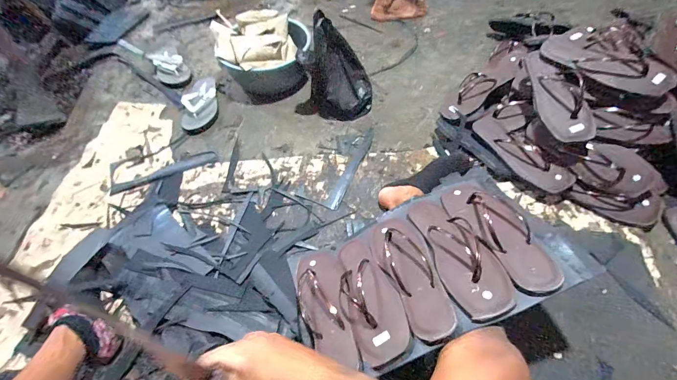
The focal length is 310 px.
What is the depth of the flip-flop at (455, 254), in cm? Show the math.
Endpoints: (421, 200), (500, 317)
Actual span ≈ 24.5 cm
Span in the image = √((500 − 421)² + (317 − 200)²) = 141 px
Depth = focal length × actual span / span in the image = 310 × 24.5 / 141 = 53.9 cm
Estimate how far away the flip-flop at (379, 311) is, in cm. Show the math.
Endpoints: (344, 244), (396, 358)
Actual span ≈ 22.0 cm
Span in the image = √((396 − 344)² + (358 − 244)²) = 125 px
Depth = focal length × actual span / span in the image = 310 × 22.0 / 125 = 54.6 cm
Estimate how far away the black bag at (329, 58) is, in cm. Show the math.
Endpoints: (321, 9), (321, 117)
Actual span ≈ 30.4 cm
Span in the image = 117 − 9 = 108 px
Depth = focal length × actual span / span in the image = 310 × 30.4 / 108 = 87.3 cm
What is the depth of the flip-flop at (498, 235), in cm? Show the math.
Endpoints: (456, 184), (556, 291)
Actual span ≈ 25.8 cm
Span in the image = √((556 − 456)² + (291 − 184)²) = 146 px
Depth = focal length × actual span / span in the image = 310 × 25.8 / 146 = 54.8 cm
